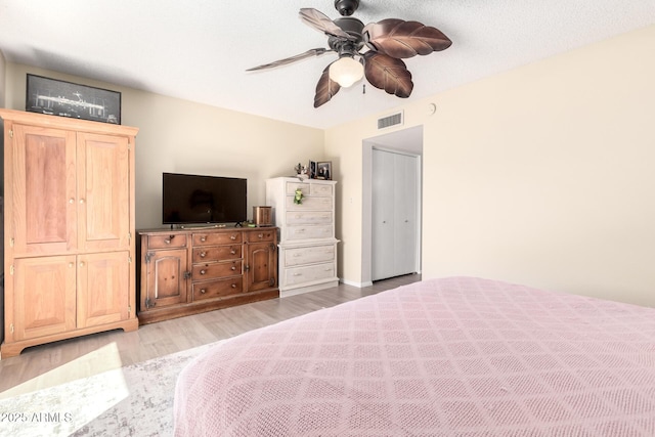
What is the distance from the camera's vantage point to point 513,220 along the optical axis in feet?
9.70

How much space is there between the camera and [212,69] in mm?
2926

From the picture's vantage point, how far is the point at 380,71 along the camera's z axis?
7.00ft

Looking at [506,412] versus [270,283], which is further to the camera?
[270,283]

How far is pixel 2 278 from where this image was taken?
2486mm

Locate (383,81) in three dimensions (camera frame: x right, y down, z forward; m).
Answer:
(0.41, -1.01, 2.23)

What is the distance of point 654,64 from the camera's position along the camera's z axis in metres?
2.23

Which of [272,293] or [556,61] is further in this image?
[272,293]

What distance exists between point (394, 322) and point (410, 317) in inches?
4.1

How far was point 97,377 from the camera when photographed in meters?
2.11

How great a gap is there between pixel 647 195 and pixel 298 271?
355 cm

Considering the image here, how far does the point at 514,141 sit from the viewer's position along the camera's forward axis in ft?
9.60

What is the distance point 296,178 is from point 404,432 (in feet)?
12.4

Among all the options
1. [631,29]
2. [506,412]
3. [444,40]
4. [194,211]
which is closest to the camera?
[506,412]

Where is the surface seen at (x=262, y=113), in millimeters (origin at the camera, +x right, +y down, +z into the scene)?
(-916, -1486, 4258)

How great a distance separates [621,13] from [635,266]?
183cm

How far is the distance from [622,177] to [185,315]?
421cm

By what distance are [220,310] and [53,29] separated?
9.55 feet

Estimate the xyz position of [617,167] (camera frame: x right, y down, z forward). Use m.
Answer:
(2.29, -0.40, 2.38)

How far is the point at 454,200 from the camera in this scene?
342 centimetres

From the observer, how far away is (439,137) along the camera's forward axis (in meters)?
3.55

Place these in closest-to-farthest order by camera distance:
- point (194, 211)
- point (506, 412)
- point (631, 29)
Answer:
point (506, 412), point (631, 29), point (194, 211)

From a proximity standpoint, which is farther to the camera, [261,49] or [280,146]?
[280,146]
